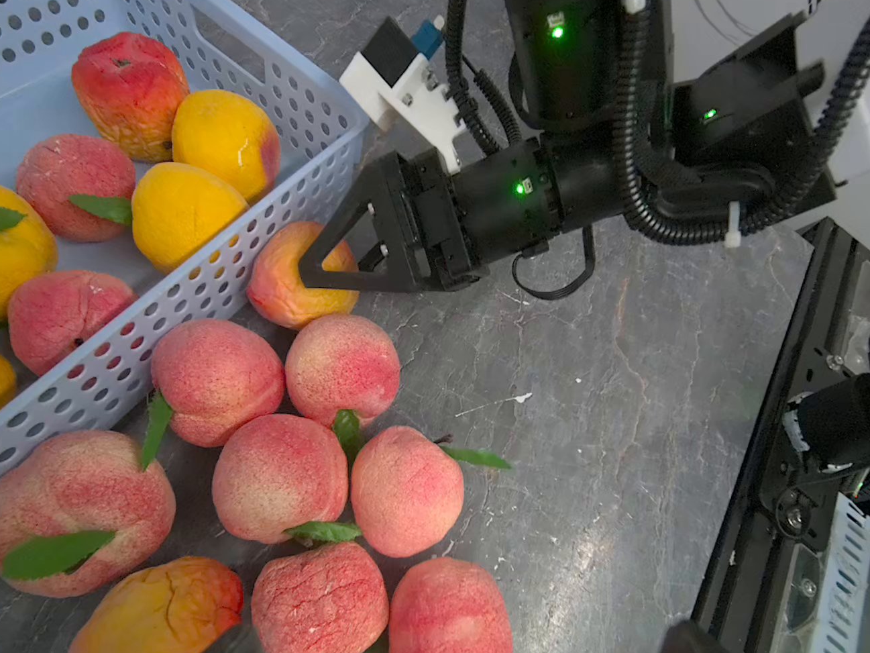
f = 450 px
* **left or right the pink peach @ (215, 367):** Left
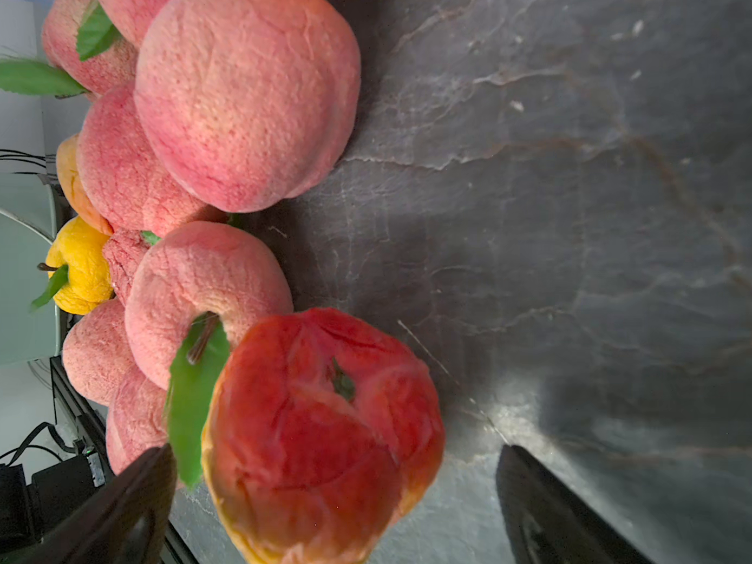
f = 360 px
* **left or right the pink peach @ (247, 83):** Left
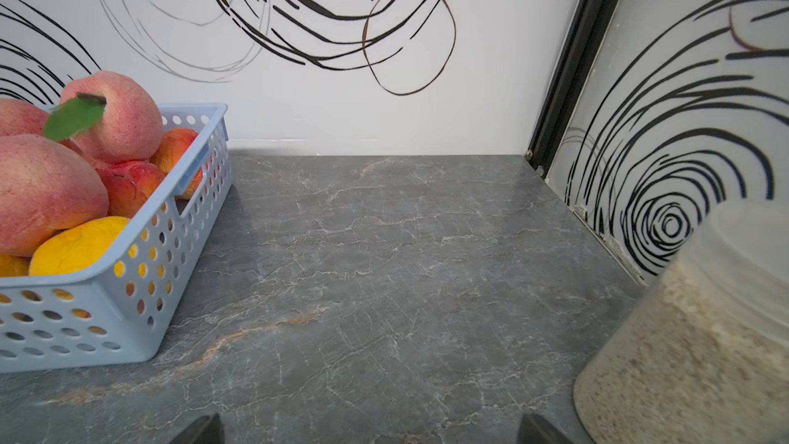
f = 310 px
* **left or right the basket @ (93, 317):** Left
